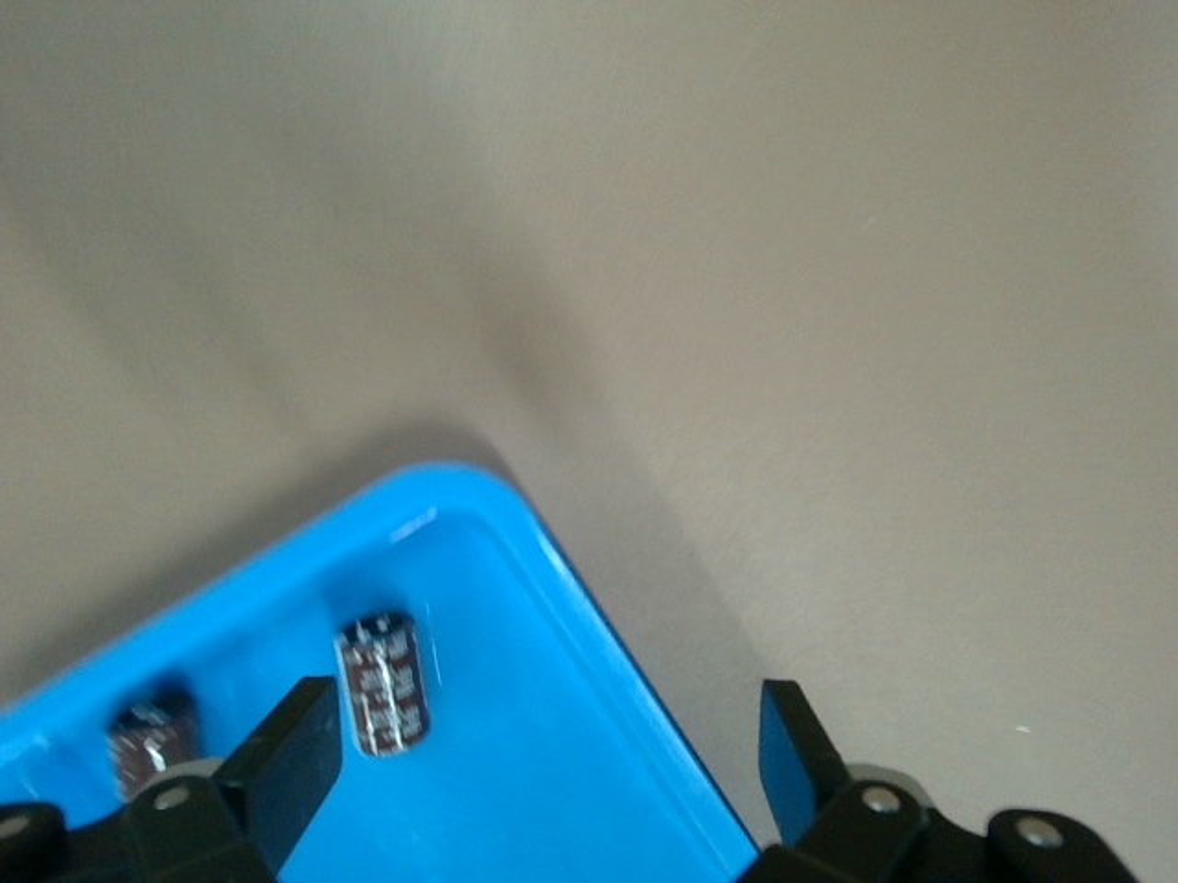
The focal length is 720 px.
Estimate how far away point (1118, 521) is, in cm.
29.7
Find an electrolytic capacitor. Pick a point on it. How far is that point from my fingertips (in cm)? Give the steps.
Where the fingertips would meet: at (550, 719), depth ≈ 16.4 cm
Electrolytic capacitor: at (378, 644), depth ≈ 25.4 cm
Forward = object depth - fingertip depth = 25.4 - 16.4 = 9.0 cm
Right of the fingertips ≈ -6.7 cm
Down from the fingertips ≈ 0.8 cm
Total distance = sqrt(forward^2 + right^2 + down^2) = sqrt(9.0^2 + (-6.7)^2 + 0.8^2) = 11.2 cm
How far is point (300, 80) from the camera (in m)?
0.24
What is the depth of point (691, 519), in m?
0.28
